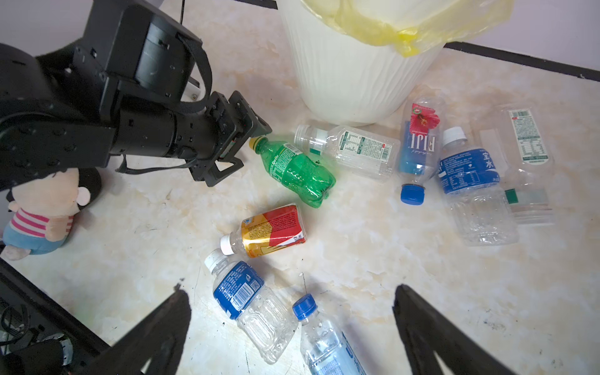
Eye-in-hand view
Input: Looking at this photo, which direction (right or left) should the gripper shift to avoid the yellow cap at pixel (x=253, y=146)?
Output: right
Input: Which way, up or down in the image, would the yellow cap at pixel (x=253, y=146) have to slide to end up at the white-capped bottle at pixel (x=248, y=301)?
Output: down
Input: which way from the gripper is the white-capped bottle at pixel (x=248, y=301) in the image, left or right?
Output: left
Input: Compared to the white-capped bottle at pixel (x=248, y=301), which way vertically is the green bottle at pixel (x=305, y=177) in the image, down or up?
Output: up
